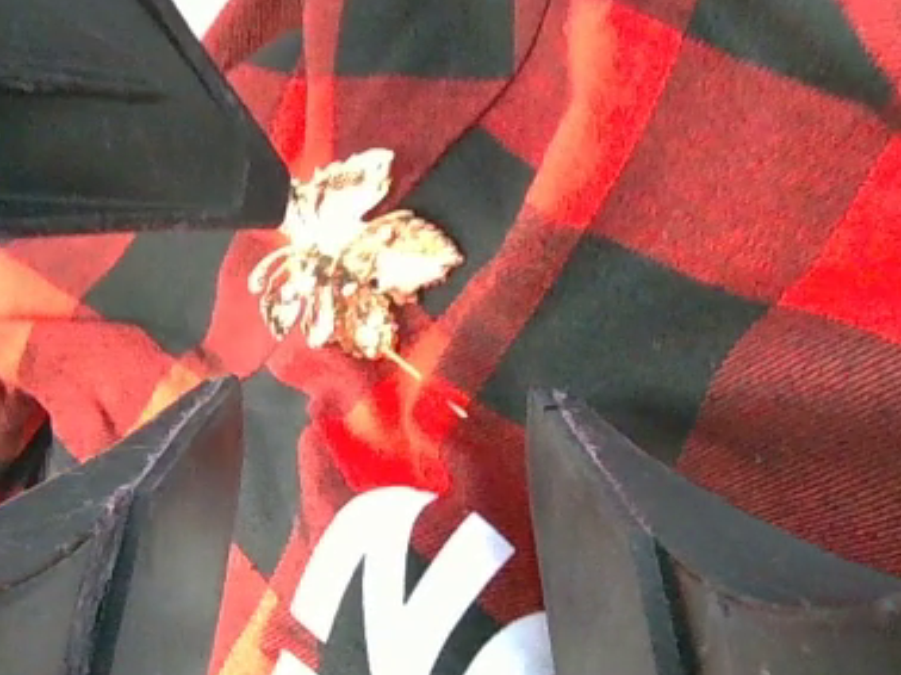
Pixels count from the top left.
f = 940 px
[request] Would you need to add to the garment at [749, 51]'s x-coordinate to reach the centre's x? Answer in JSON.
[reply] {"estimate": "no"}
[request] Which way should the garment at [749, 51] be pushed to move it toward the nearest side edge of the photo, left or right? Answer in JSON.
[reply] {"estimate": "right"}
